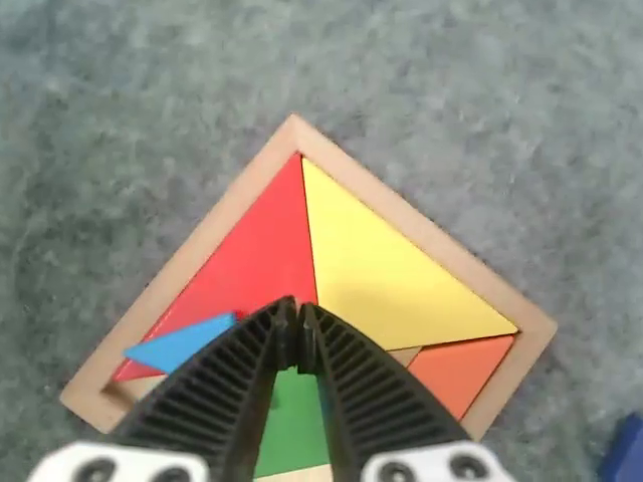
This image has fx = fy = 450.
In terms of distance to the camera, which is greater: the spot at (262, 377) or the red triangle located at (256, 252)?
the red triangle located at (256, 252)
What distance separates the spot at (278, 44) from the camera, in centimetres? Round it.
16 cm
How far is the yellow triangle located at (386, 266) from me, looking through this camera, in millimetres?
155 mm
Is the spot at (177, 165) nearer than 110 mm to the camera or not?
no
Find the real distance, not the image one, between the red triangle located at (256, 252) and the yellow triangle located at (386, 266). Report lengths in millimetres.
44 mm
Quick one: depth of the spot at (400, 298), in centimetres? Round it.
15 cm
